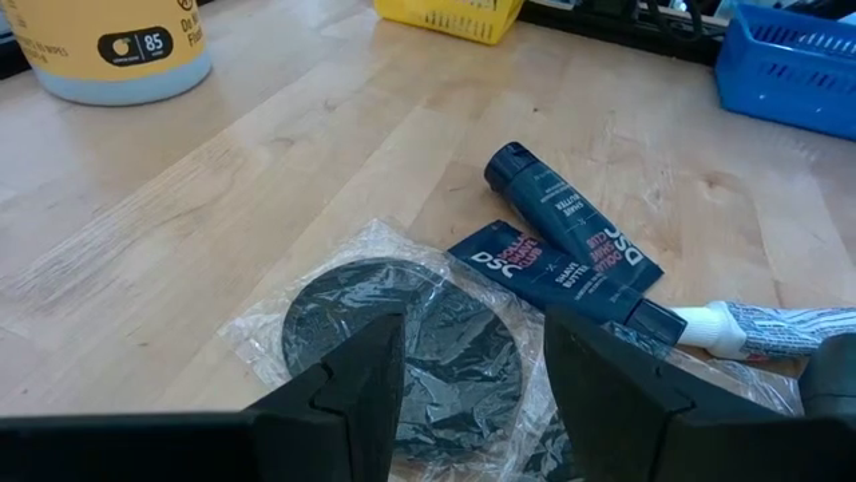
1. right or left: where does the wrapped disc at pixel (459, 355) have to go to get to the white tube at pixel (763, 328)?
right
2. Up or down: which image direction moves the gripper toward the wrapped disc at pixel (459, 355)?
down
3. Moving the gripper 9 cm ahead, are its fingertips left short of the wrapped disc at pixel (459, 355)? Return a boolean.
False
